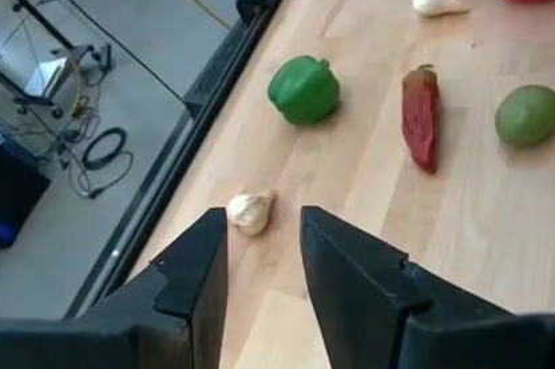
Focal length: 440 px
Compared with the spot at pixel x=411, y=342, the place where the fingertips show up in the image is higher.
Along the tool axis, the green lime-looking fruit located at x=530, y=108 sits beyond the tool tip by 28.3 cm.
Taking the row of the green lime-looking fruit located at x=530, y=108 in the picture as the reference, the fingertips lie below it.
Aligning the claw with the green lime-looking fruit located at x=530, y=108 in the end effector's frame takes 26.9 cm right and 3.7 cm down.
